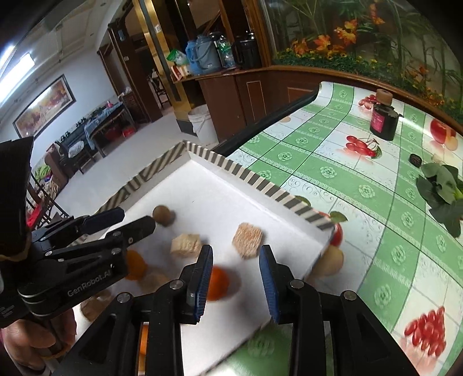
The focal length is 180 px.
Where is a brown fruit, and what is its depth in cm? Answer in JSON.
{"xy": [161, 213], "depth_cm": 19.4}
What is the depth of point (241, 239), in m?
0.155
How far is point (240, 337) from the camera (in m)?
0.117
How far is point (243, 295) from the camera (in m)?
0.141
